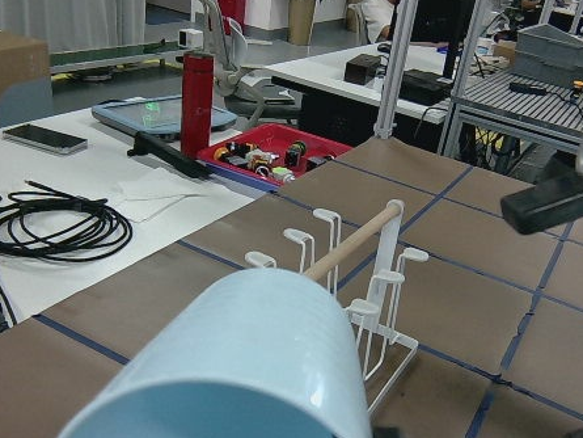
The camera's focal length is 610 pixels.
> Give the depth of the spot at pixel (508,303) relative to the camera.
84.7 cm
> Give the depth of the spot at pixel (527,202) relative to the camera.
28.1 cm
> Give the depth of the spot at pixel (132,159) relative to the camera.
131.7 cm
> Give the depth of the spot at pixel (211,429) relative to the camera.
17.9 cm
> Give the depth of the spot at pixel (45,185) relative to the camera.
113.9 cm
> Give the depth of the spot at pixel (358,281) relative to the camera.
84.7 cm
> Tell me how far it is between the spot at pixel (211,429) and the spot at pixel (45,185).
105.6 cm
